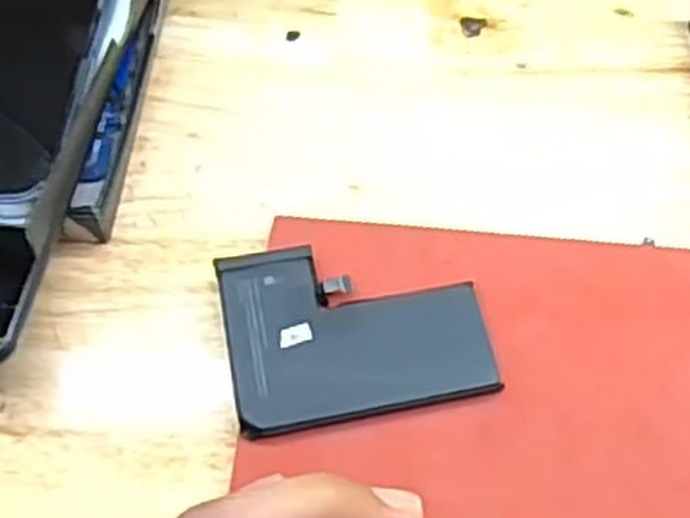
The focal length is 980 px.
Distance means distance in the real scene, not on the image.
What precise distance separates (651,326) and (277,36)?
17.4 cm

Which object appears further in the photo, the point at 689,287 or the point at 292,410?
the point at 689,287

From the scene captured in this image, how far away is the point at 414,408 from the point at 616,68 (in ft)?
0.530

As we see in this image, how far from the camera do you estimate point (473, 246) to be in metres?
0.315

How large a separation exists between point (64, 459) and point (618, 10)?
26.1 cm

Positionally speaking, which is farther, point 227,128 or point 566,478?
point 227,128

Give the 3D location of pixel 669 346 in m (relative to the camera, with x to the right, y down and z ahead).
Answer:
(0.100, 0.027, 0.298)

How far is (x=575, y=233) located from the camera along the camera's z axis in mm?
327

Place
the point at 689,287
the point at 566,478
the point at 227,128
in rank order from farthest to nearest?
the point at 227,128 > the point at 689,287 > the point at 566,478

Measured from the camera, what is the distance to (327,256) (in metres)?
0.308

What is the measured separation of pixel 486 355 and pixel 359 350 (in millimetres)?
38

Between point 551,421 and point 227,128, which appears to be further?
point 227,128

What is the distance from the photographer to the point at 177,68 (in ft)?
1.183

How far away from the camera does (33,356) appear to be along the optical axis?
11.92 inches

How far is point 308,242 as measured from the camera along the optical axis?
31.2cm

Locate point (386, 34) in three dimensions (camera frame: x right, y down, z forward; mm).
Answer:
(16, -86, 370)

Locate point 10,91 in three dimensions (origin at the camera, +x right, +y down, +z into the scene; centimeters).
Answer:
(-12.1, -6.1, 35.8)

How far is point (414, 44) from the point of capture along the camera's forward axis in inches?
14.49

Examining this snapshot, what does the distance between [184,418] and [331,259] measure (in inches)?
2.57

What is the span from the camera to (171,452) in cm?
28.7

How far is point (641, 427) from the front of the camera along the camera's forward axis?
11.20 inches

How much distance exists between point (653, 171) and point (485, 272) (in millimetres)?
81

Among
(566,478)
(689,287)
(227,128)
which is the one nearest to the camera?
(566,478)
